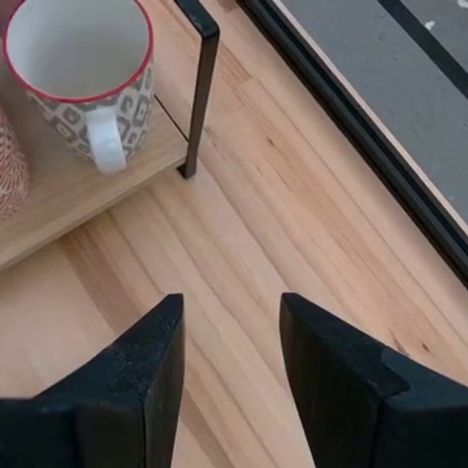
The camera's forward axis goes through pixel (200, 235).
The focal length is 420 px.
Input: Provide the 3D position vector of the patterned white mug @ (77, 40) in the camera's frame, axes x right, y down, z forward, in mm.
Output: (-77, -124, 265)
Input: In the camera frame (x right, y down, z forward), what are the coordinates of the handle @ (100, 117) if the origin is placed at the point where the gripper's fingertips meet? Use mm.
Output: (-65, -85, 125)
